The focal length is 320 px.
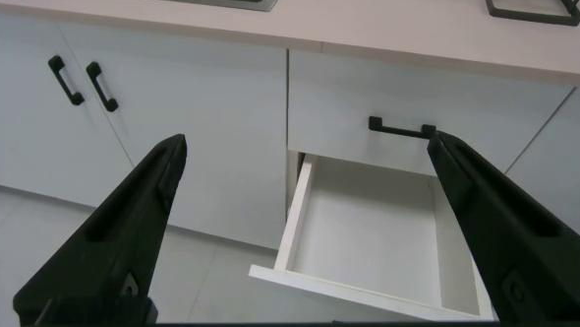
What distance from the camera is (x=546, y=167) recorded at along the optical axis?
49.8 centimetres

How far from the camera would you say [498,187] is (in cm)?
9.7

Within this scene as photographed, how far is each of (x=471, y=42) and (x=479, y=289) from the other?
364mm

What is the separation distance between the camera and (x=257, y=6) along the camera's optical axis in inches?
18.89

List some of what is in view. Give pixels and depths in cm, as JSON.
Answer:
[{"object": "open drawer", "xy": [368, 239], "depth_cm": 68.7}]

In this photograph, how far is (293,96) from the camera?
50.3cm

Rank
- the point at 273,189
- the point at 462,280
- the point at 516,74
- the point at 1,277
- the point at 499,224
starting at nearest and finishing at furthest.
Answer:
the point at 499,224 → the point at 516,74 → the point at 462,280 → the point at 273,189 → the point at 1,277

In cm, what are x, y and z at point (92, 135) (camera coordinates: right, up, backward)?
(-44.4, 6.3, -71.5)

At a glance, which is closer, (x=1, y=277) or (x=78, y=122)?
(x=78, y=122)

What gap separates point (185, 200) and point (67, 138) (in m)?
0.311

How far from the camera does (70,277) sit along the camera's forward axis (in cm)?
6.8

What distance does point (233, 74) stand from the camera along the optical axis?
49.8cm

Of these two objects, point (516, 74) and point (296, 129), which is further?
point (296, 129)

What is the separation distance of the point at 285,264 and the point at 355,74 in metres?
0.309

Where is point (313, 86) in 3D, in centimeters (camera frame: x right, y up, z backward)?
(3.4, 11.4, -48.0)

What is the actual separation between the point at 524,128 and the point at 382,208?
33.9 cm

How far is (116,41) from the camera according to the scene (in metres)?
0.504

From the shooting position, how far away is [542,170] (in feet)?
1.652
